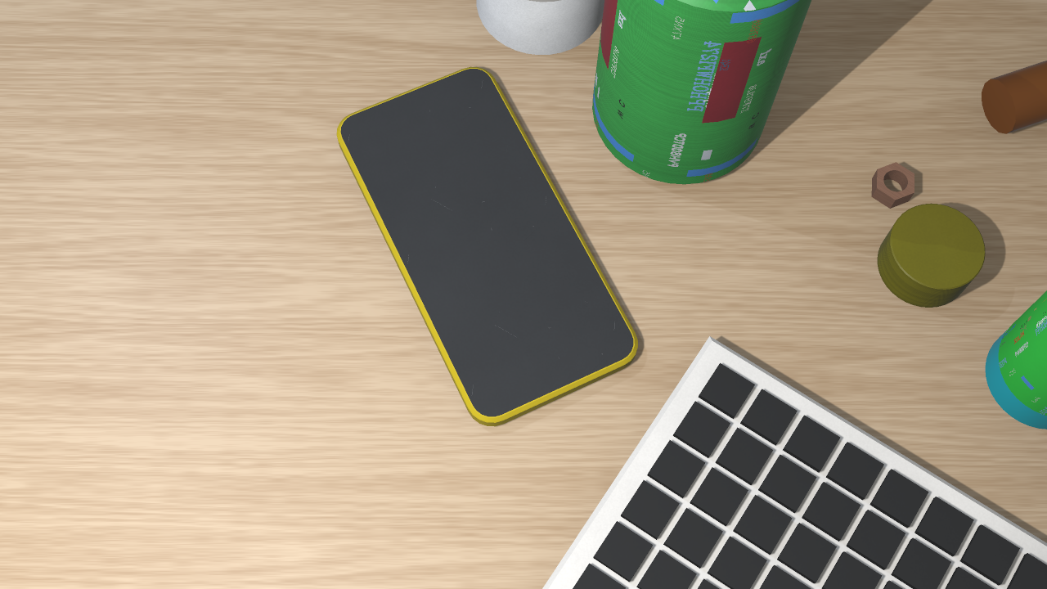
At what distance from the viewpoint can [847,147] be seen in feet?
1.807

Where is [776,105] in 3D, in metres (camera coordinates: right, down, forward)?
(0.113, -0.084, 0.559)

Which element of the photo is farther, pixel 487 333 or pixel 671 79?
pixel 487 333

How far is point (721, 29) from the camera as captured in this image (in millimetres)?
431

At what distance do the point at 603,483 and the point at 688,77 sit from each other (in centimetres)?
16.0

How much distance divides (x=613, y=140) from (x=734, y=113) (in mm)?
63

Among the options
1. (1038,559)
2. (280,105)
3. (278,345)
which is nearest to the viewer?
(1038,559)

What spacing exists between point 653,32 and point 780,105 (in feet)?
0.434

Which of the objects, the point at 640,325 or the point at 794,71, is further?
the point at 794,71

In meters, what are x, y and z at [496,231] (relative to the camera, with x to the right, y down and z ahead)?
(-0.011, -0.026, 0.523)

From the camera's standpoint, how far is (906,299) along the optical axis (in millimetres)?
520

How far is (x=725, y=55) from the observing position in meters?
0.446

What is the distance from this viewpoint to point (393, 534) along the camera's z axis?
0.482 meters

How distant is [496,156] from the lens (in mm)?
537

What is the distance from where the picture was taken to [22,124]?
54.9 cm

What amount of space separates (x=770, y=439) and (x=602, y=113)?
0.503 feet

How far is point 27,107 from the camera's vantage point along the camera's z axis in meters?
0.553
